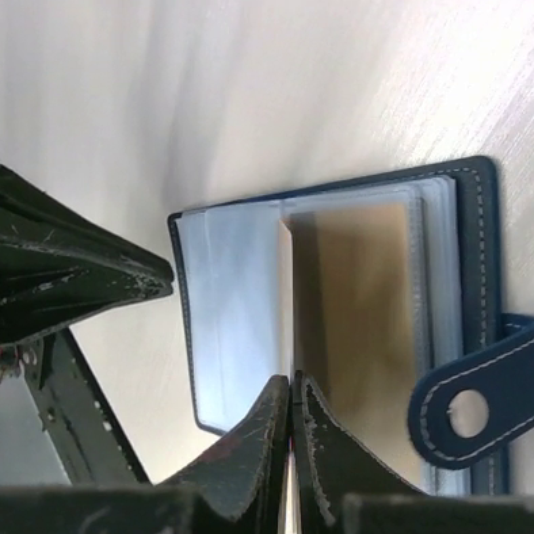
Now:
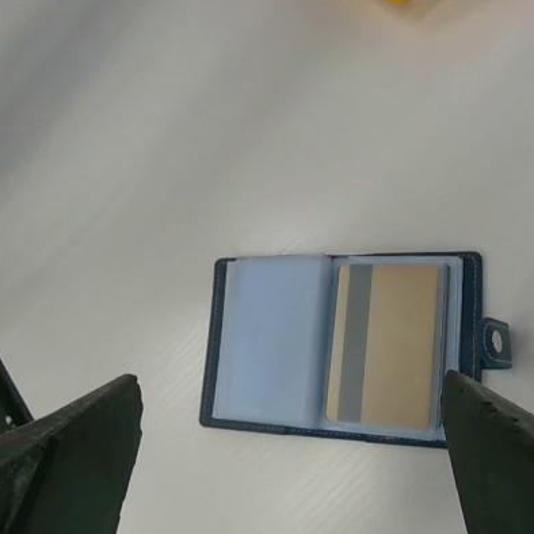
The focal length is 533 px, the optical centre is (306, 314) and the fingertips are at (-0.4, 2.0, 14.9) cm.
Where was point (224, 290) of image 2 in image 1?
[183, 257]
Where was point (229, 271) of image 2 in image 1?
[180, 231]
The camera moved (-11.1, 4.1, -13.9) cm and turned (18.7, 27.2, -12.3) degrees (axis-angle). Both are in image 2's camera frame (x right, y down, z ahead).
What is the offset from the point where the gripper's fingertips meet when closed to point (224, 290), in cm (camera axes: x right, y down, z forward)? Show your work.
Same point in image 1: (183, 257)
Lens distortion: small
Without the rotation = (183, 257) rotated by (-18.7, -27.2, 12.3) degrees = (-148, 378)
Parallax in x = -148 − 224 = -372 px
Pixels from centre = -148 − 306 = -454 px
Depth = (focal length × move right − pixels from centre × move ahead) / parallax = (533 × (-11.1) − (-454) × (-13.9)) / (-372) = (-5916.3 − 6310.6) / (-372) = -12226.9 / (-372) = 32.9 cm
Right of the camera = (x − centre x) × depth / focal length = (224 − 306) × 32.9 / 533 = -5.1 cm
Down from the camera = (y − centre y) × depth / focal length = (290 − 314) × 32.9 / 533 = -1.5 cm
From the fingertips = (right, down, depth) − fingertips = (-5.1, -1.5, 32.9) − (-0.4, 2.0, 14.9) = (-4.7, -3.5, 18.0) cm
Between the fingers? no
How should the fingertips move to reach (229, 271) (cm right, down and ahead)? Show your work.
Same point in image 1: (180, 231)
Lens distortion: small
Without the rotation = (180, 231) rotated by (-18.7, -27.2, 12.3) degrees = (-139, 346)
Parallax in x = -139 − 229 = -368 px
Pixels from centre = -139 − 306 = -445 px
Depth = (focal length × move right − pixels from centre × move ahead) / parallax = (533 × (-11.1) − (-445) × (-13.9)) / (-368) = (-5916.3 − 6185.5) / (-368) = -12101.8 / (-368) = 32.9 cm
Right of the camera = (x − centre x) × depth / focal length = (229 − 306) × 32.9 / 533 = -4.8 cm
Down from the camera = (y − centre y) × depth / focal length = (271 − 314) × 32.9 / 533 = -2.7 cm
From the fingertips = (right, down, depth) − fingertips = (-4.8, -2.7, 32.9) − (-0.4, 2.0, 14.9) = (-4.4, -4.7, 18.0) cm
Between the fingers? no
